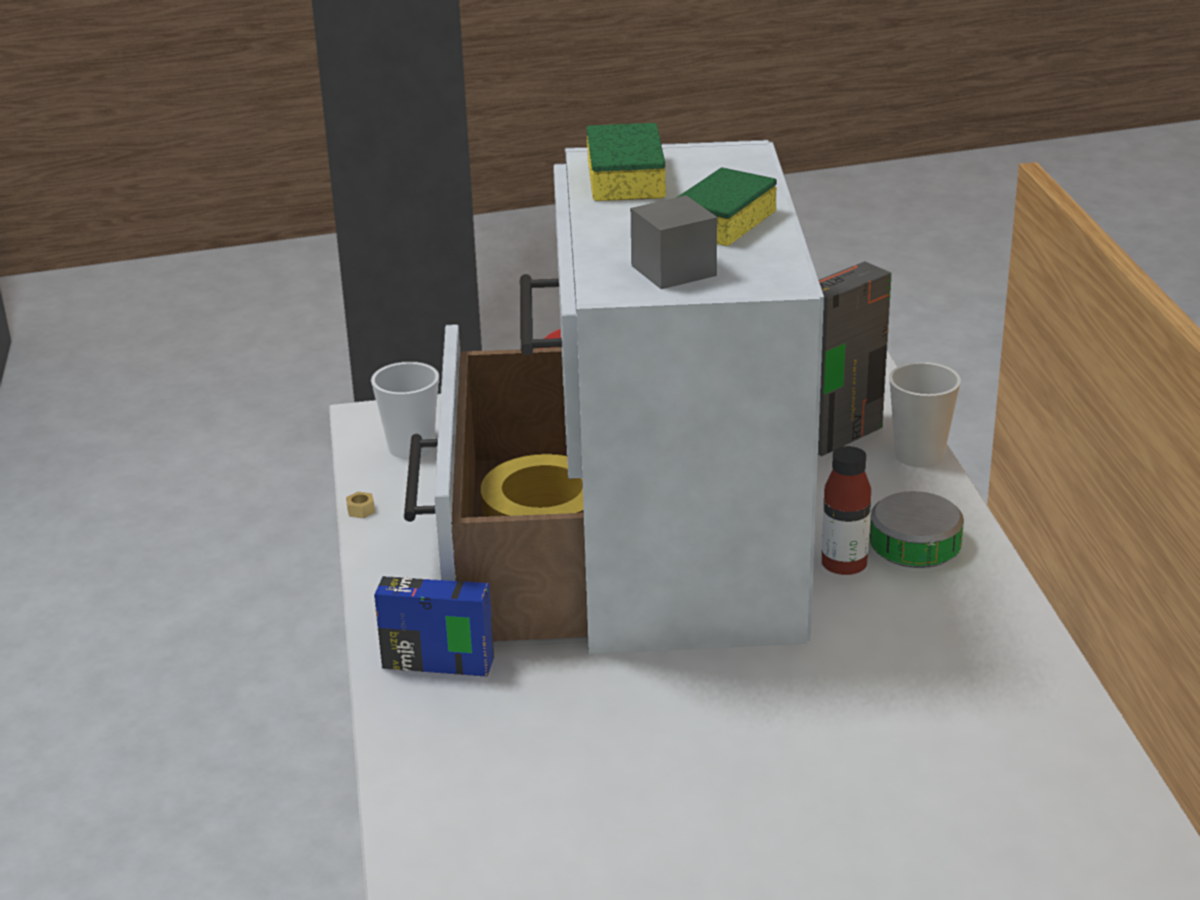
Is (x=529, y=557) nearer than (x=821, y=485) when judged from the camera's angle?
Yes

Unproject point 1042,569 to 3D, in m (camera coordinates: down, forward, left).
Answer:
(0.132, 2.057, -0.488)

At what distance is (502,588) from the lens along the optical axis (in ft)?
5.196

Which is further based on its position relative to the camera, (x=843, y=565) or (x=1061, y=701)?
(x=843, y=565)

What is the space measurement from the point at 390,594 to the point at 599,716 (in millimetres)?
201

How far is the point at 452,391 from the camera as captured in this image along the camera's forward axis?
1.687 m

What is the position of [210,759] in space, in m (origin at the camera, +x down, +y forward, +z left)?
(0.471, 2.837, 0.592)

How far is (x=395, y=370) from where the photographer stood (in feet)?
6.245

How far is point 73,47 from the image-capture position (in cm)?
415.7

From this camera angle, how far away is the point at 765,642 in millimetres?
1607

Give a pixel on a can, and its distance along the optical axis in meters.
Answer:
(916, 529), 1.696 meters

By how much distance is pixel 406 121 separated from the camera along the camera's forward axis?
3234 millimetres

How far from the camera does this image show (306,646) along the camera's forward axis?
10.105 feet

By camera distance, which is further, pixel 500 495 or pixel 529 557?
pixel 500 495

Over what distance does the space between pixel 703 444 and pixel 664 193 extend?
24.8 centimetres

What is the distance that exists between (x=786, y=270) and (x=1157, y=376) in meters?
0.431

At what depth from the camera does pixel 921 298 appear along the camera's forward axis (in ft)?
13.595

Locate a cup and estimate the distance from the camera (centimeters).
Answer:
(406, 404), 185.6 centimeters

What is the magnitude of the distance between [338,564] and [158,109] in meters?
1.498
